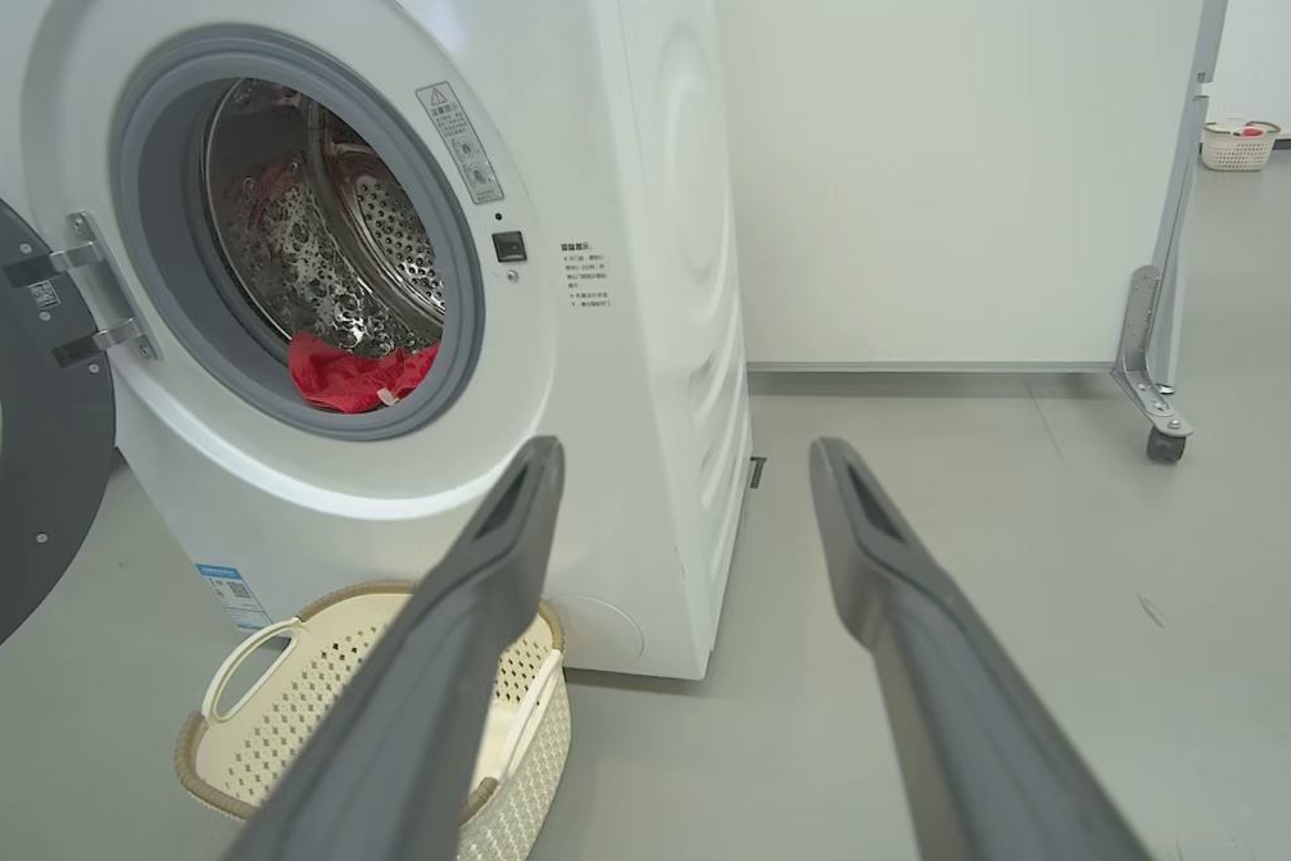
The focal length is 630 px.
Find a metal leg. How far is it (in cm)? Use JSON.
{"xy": [1167, 442], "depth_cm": 80.7}
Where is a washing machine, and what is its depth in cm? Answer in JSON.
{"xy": [431, 191], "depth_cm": 42.9}
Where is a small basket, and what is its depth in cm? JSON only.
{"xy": [243, 741], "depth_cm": 52.0}
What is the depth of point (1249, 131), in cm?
196.8
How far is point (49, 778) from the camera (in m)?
0.628
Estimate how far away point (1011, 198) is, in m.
0.835
